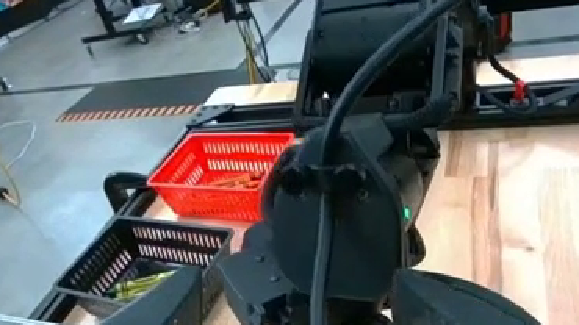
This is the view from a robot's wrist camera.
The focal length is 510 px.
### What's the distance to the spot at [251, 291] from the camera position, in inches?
10.7 inches

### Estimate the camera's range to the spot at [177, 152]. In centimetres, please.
64.3 centimetres

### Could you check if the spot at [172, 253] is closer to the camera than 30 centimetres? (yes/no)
no

